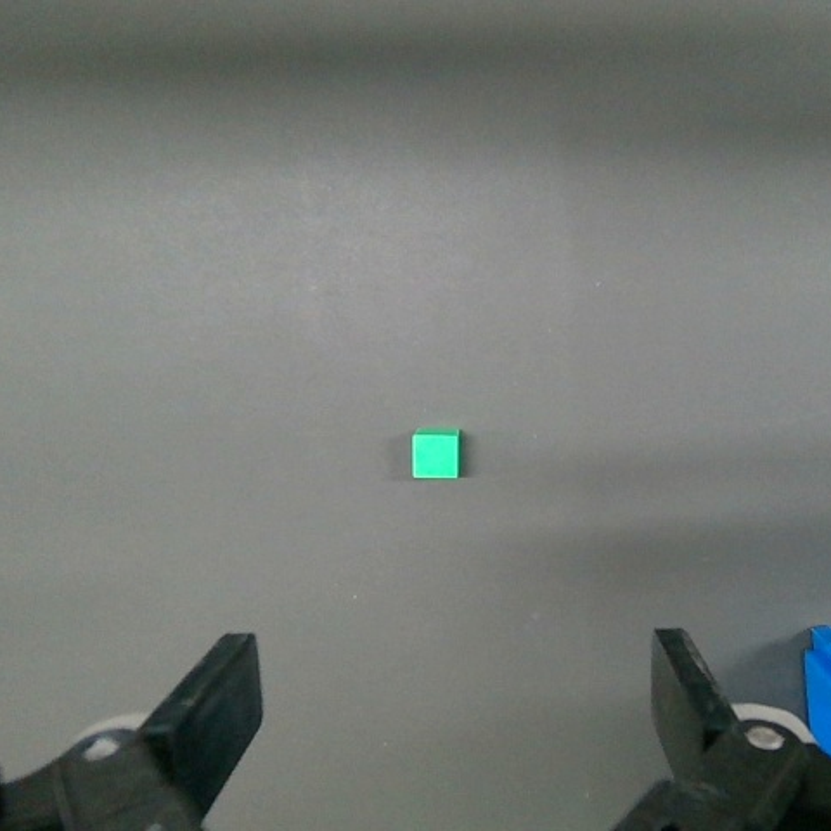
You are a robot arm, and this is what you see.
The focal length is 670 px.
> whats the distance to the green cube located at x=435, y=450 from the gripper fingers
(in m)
about 0.392 metres
